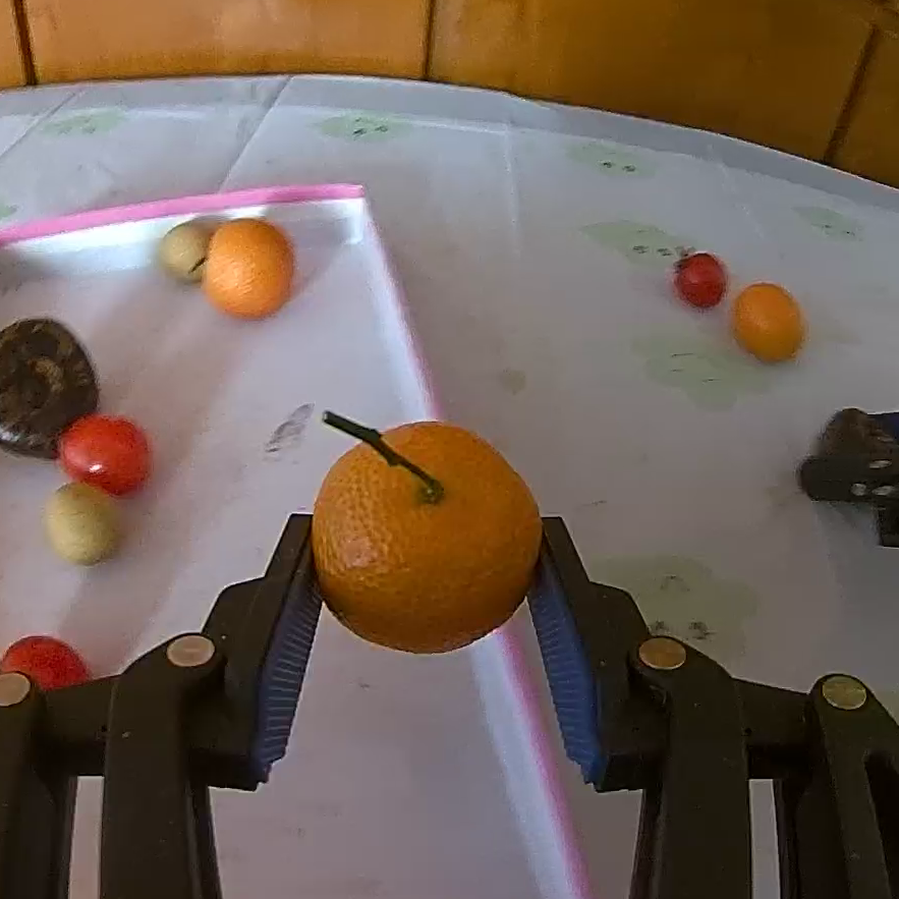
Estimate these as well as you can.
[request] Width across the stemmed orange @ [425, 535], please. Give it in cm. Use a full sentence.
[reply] The real width of the stemmed orange @ [425, 535] is roughly 4.0 cm.
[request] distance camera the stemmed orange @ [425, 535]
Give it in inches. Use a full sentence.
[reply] Measured from the camera, the stemmed orange @ [425, 535] is 3.7 in away.
